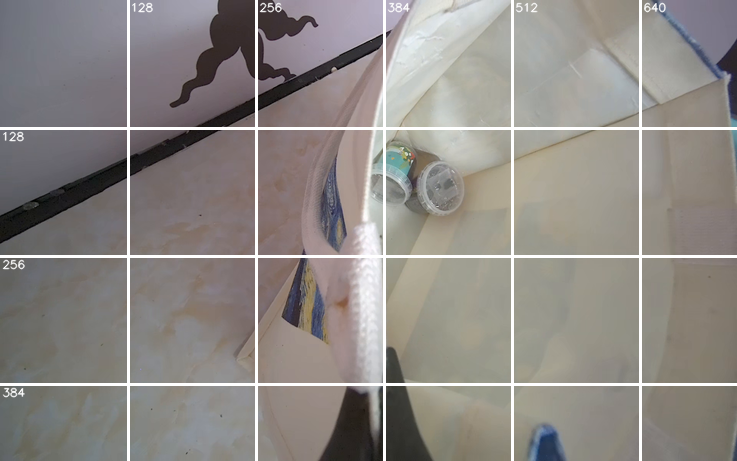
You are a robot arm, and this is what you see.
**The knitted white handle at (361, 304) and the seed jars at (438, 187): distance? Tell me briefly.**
Best guess: 11.9 inches.

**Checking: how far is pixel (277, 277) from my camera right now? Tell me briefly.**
It's roughly 13.0 inches from the lens.

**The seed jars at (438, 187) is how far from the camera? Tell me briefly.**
About 13.9 inches from the camera.

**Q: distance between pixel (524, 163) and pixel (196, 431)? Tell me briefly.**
roughly 17.9 inches

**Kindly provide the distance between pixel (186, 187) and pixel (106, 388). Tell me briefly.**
8.6 inches or so.

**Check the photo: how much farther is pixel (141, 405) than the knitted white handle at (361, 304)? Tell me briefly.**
Pixel (141, 405) is 7.5 inches farther back.

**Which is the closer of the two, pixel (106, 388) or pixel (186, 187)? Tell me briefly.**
pixel (106, 388)

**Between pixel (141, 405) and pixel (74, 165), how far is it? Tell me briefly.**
approx 10.9 inches

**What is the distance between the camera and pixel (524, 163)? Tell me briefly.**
Roughly 12.2 inches.

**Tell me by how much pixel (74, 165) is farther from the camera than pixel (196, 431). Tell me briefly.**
It's 2.0 inches deeper.

